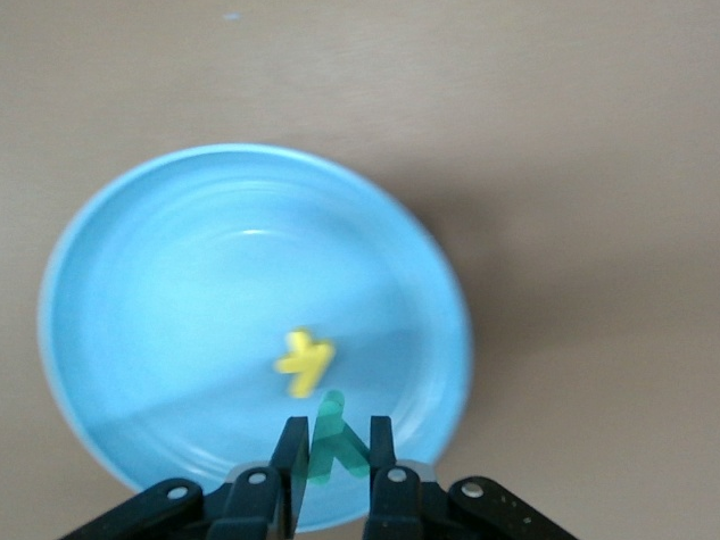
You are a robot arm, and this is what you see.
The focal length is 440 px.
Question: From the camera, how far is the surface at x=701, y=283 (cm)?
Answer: 21.5 centimeters

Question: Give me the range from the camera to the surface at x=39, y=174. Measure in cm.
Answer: 20.9 centimeters

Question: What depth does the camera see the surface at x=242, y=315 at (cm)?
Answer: 21.9 centimeters

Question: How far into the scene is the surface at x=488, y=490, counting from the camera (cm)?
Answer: 10.7 centimeters

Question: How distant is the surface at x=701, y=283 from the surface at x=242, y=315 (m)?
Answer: 0.228 meters

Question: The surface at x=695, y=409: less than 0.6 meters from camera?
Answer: yes

